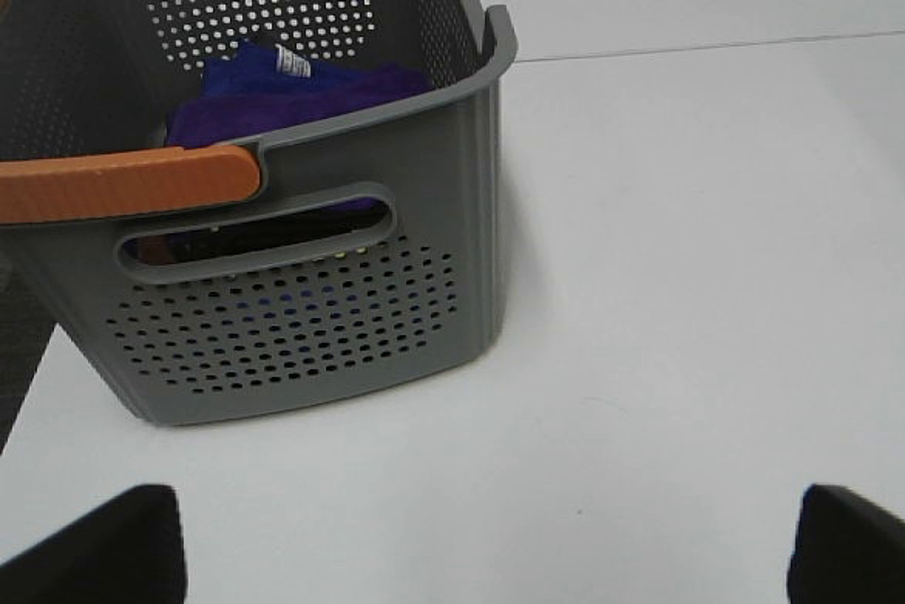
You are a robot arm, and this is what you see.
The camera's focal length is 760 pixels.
Q1. What translation, sideways and vertical only, points the jaws at the orange handle at (124, 183)? No need to be exact.
A1. Left 14 cm and up 2 cm

Q2. From the TCP, which is closer: the grey perforated basket at (309, 309) or the folded purple towel at (278, 113)?
A2. The grey perforated basket

Q3. Quick one: depth of the orange handle at (124, 183)? No need to be exact.
A3. 29 cm

